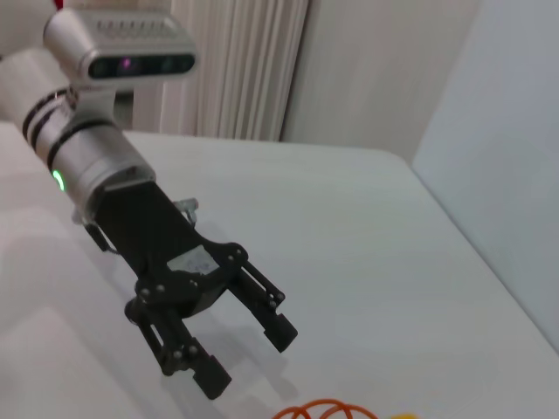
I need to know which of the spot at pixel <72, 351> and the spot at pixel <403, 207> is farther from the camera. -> The spot at pixel <403, 207>
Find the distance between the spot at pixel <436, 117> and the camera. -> 28.6 in
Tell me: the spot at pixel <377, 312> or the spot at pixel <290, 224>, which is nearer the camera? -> The spot at pixel <377, 312>
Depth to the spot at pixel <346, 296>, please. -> 20.2 in
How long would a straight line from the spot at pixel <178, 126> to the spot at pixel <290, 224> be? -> 46.9 in
